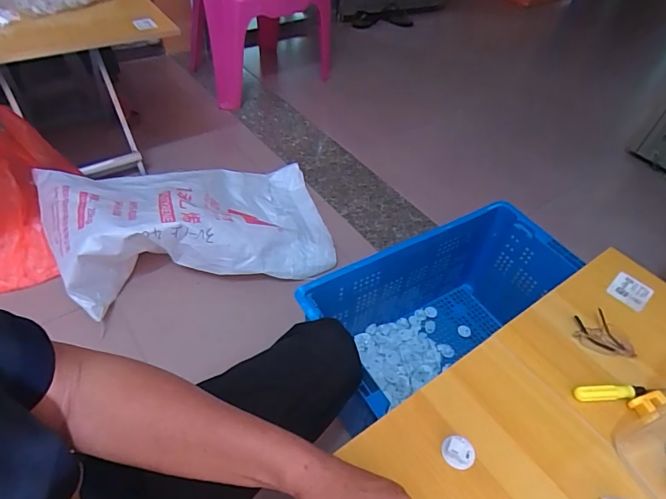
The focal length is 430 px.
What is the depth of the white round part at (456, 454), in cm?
44.7
